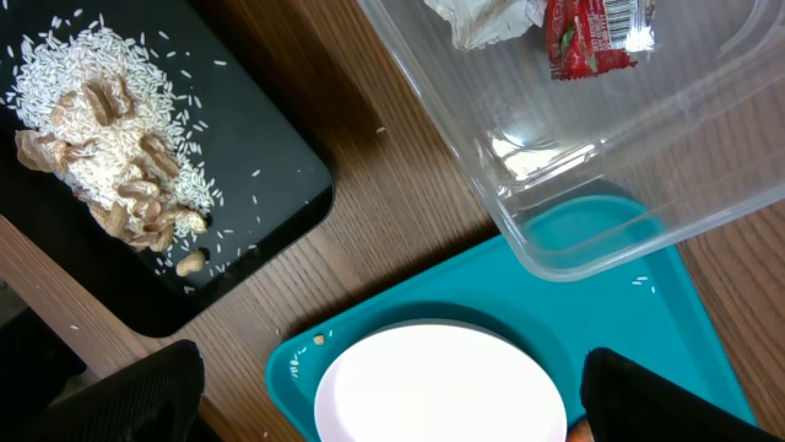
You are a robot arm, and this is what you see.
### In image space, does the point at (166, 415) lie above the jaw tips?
No

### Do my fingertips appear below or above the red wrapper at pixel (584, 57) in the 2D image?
Below

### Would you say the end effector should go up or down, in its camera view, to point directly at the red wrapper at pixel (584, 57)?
Up

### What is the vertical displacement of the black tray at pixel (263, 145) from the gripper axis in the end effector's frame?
Up by 0.4 centimeters

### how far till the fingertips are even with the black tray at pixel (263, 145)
17.9 centimeters

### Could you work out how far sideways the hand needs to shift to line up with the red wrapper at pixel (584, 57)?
Right by 8.7 centimeters

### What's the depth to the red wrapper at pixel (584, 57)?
17.9 centimeters

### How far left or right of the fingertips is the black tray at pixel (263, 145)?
Left by 8.3 centimeters

